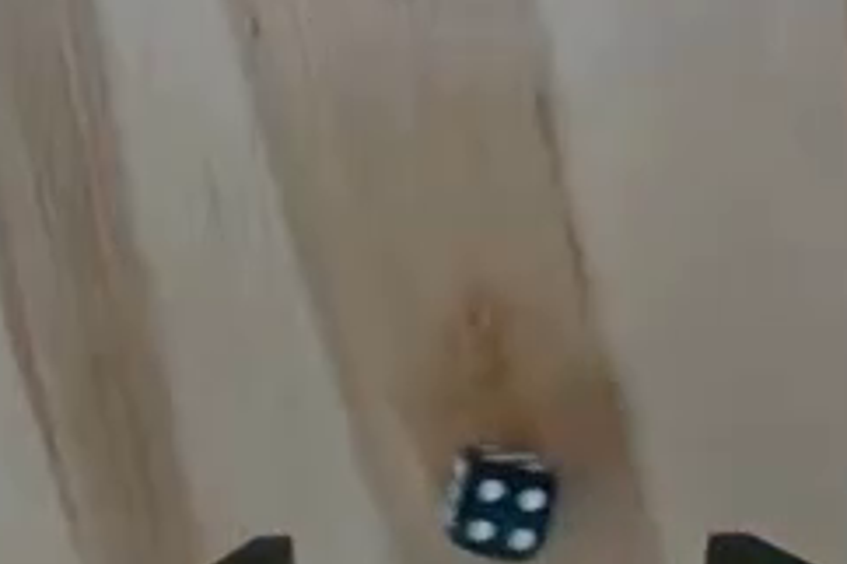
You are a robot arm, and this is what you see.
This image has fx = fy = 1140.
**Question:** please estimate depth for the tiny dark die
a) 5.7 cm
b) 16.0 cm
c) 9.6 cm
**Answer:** b

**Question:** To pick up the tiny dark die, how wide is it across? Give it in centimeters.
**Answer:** 1.5 cm

